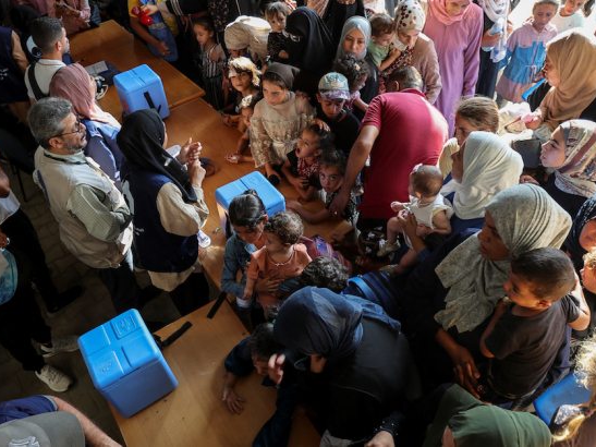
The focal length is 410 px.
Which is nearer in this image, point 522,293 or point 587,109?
point 522,293

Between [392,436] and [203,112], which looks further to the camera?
[203,112]

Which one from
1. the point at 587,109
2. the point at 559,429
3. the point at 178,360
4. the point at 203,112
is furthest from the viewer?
the point at 203,112

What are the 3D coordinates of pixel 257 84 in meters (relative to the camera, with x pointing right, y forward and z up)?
(-0.33, 3.37, 1.14)

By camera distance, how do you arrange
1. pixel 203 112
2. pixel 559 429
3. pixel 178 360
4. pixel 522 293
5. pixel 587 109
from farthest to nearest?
pixel 203 112 > pixel 587 109 > pixel 178 360 > pixel 559 429 > pixel 522 293

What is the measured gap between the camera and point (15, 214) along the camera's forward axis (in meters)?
3.13

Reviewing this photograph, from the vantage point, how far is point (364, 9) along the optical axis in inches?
144

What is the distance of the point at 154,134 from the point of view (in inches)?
94.3

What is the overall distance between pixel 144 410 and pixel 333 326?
1.20 meters

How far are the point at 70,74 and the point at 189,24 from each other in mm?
2199

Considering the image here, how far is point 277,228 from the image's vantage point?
7.01 ft

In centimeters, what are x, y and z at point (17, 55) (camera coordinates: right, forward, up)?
(-270, 387, 162)

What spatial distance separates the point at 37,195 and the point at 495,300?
4.72 metres

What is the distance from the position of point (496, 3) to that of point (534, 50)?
719 mm

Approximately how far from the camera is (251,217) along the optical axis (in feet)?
7.40

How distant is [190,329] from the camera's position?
2422 millimetres

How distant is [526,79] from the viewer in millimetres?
4213

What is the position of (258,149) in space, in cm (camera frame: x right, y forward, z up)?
(-31, 319, 57)

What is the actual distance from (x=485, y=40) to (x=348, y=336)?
3.36 meters

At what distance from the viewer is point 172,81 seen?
423 cm

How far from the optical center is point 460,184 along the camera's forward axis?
232 centimetres

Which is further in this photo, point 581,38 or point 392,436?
point 581,38

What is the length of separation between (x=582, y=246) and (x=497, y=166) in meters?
0.74
